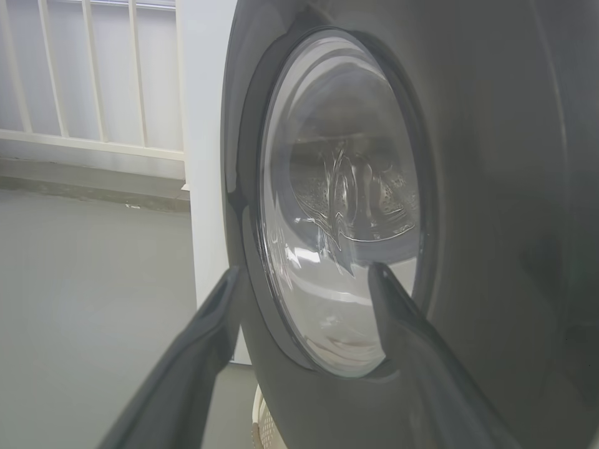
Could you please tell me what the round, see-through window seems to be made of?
Clear glass or plastic
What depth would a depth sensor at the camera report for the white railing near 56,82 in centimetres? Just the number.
119.9
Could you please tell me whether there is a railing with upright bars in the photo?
Yes, there is a railing with upright bars at the upper left.
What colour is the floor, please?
The floor is grey.
